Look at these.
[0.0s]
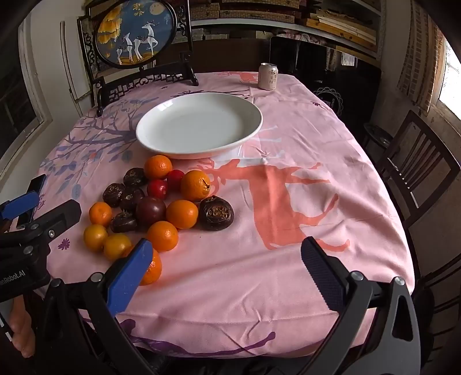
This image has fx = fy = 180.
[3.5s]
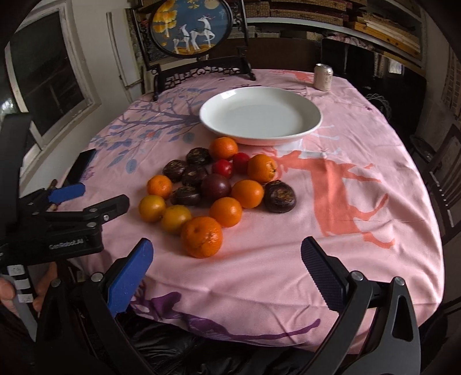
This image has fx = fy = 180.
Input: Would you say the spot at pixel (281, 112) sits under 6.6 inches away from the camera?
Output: no
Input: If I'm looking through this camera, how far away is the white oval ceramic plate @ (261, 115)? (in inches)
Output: 14.2
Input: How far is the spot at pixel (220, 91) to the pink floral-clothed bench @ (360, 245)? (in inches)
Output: 20.7
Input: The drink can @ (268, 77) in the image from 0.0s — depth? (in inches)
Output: 18.8
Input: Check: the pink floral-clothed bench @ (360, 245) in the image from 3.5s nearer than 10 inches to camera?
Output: yes
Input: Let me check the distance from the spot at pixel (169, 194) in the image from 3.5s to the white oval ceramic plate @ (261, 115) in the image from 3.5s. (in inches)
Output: 10.1
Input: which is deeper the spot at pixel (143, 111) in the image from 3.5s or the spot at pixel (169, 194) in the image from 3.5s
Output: spot at pixel (143, 111) in the image from 3.5s
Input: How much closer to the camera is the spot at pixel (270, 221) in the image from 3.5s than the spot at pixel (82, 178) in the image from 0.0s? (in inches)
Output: 2.5
